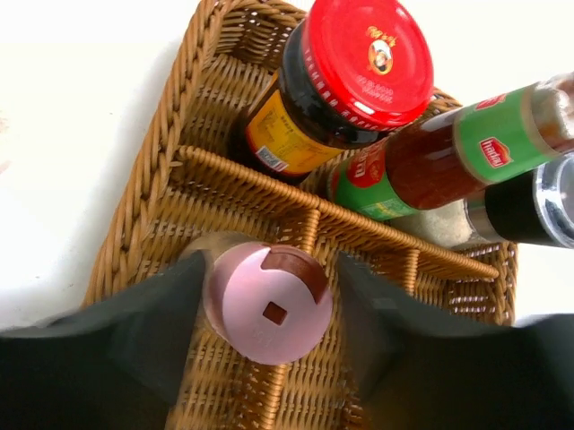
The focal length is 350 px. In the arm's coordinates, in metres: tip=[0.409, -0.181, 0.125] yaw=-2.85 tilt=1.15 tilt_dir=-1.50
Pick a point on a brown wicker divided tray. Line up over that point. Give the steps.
Brown wicker divided tray: at (186, 192)
Spot straight below the gripper: (269, 258)
Offset right in the picture ≈ -0.019 m
Offset up in the picture ≈ 0.054 m
Picture right, in the arm's axes = (cos(yaw), sin(yaw)) = (cos(-2.85), sin(-2.85)) = (-0.958, -0.287)
Picture up, in the arm's axes = (-sin(yaw), cos(yaw)) = (0.287, -0.958)
Move = offset right * picture right + offset up * picture up = -0.019 * (-0.958, -0.287) + 0.054 * (0.287, -0.958) = (0.034, -0.046) m
Target = tip + move = (0.409, -0.181) + (0.034, -0.046) = (0.443, -0.227) m
Distance to move = sqrt(0.034^2 + (-0.046)^2) = 0.057 m
Lined up before the move (within 0.02 m)? 0.057 >= 0.02, so no
